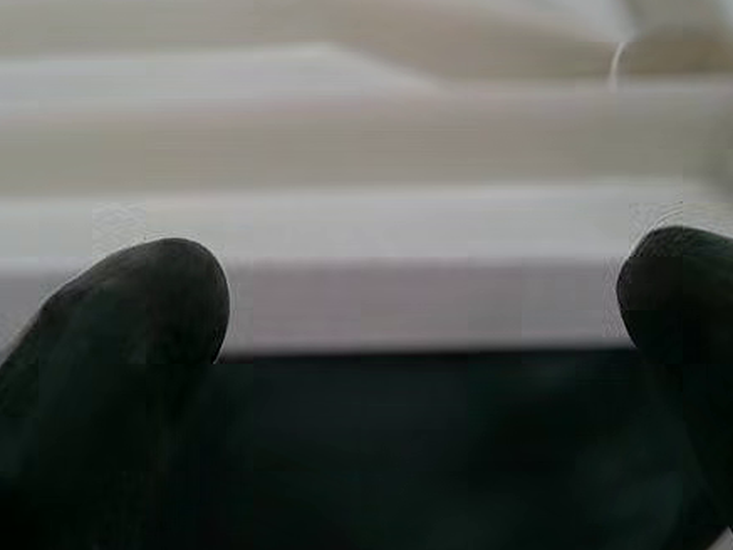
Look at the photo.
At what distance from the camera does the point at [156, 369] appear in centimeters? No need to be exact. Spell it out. Eight centimetres.
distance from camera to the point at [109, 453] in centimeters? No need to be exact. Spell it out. Seven centimetres.
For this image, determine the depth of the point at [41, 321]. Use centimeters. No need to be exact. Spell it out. Seven centimetres.
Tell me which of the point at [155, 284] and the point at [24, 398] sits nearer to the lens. The point at [24, 398].
